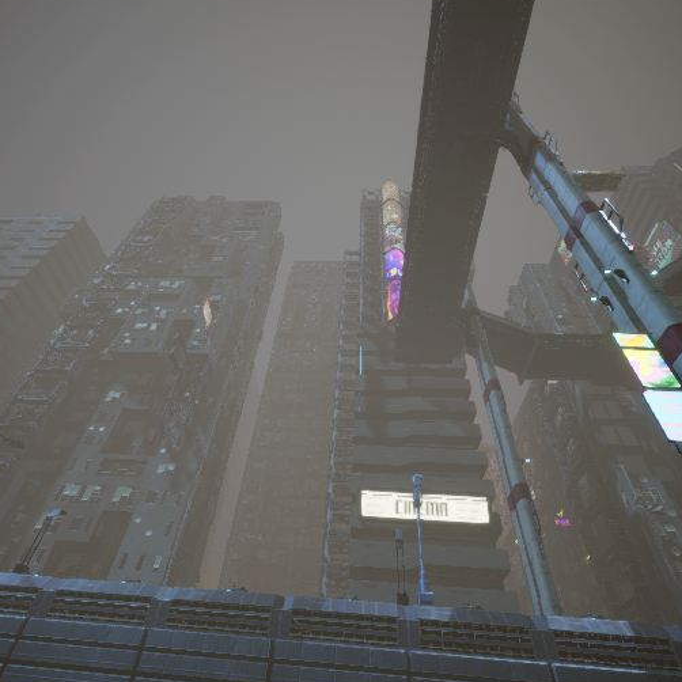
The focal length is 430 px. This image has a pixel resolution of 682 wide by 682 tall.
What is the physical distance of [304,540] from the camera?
2322 inches

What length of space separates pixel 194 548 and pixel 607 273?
41133 millimetres

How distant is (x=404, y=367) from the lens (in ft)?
157

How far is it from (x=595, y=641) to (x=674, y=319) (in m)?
14.7

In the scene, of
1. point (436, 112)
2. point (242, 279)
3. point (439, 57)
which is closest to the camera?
point (439, 57)

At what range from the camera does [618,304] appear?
18225 mm

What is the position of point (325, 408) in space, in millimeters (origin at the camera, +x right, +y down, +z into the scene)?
(-3074, 12490, 78644)

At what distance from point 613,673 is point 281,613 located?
47.3 ft

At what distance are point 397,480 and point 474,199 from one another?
2388 centimetres

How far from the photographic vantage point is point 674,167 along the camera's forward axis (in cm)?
8427

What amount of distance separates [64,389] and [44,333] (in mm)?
32783

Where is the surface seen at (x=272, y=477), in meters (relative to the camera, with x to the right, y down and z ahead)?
(-11.34, 22.40, 68.88)

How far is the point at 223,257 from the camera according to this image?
67.6m

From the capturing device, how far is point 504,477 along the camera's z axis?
97.9 feet

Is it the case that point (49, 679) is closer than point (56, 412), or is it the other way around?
point (49, 679)

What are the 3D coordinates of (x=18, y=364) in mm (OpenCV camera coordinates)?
(-50627, 3814, 64928)

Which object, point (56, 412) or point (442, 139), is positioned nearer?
point (442, 139)

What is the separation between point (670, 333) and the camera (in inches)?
595

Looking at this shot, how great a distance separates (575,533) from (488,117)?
1546 inches

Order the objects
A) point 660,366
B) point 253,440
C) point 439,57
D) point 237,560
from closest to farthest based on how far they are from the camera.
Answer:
point 660,366
point 439,57
point 237,560
point 253,440

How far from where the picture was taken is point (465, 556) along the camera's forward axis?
32.7 metres

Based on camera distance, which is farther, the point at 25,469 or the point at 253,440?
the point at 253,440

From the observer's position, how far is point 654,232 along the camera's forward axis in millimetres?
81608
